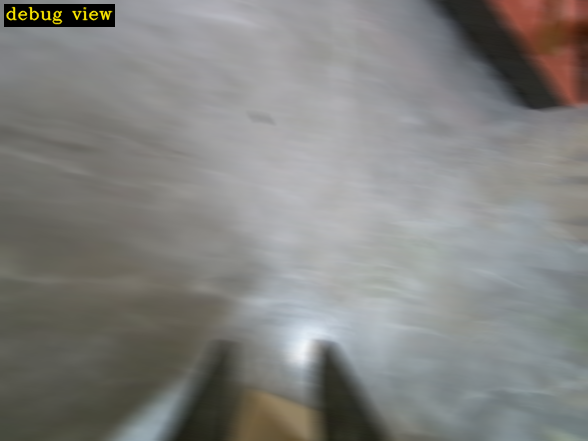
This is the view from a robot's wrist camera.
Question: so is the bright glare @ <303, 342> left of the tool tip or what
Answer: no

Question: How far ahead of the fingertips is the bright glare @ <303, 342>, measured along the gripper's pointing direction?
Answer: 2.6 cm

